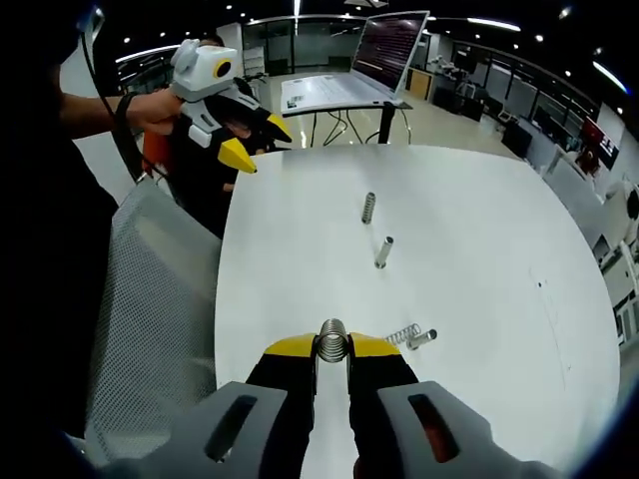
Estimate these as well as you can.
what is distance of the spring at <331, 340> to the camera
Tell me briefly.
The depth of the spring at <331, 340> is 11.0 centimetres.
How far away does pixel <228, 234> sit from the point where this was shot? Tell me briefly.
The distance from the camera to pixel <228, 234> is 33.3 centimetres.
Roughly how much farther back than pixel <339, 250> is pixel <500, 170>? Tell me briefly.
Relative to the camera, pixel <500, 170> is deeper than pixel <339, 250> by 19.9 centimetres.
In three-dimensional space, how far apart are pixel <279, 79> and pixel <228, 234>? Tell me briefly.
The Euclidean distance from pixel <279, 79> to pixel <228, 234> measures 546.8 centimetres.
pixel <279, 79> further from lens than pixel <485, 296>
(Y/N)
Y.
